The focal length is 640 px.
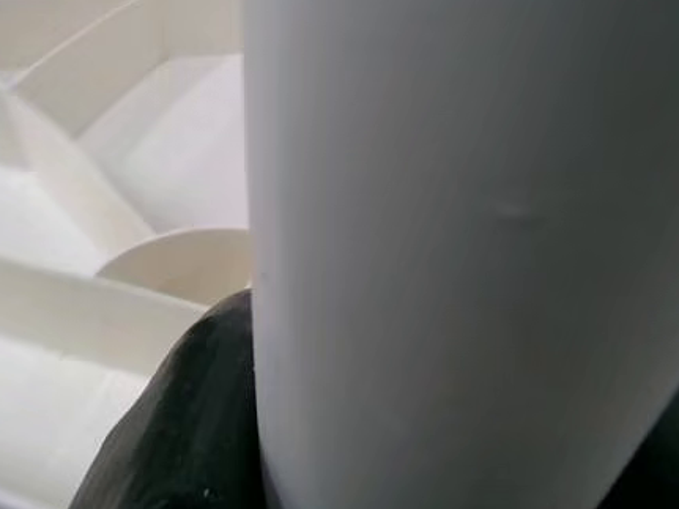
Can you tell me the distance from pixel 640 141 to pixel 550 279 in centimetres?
1.3

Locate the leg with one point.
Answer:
[503, 218]

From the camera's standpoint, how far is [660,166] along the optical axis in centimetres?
4.7

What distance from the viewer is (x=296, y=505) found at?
0.061m

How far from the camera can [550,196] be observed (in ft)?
0.156

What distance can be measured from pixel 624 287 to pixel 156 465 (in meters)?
0.043

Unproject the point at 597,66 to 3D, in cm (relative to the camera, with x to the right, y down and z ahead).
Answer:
(1.8, -1.3, 4.3)

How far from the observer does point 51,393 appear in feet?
0.515

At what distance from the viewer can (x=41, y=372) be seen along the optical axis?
16.1cm

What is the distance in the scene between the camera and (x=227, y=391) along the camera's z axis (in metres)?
0.062

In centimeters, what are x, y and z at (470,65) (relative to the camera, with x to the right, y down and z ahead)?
(0.9, -1.3, 4.5)

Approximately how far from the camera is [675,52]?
1.66 inches

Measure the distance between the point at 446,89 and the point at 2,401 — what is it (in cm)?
14.8

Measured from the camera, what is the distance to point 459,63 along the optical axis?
45mm
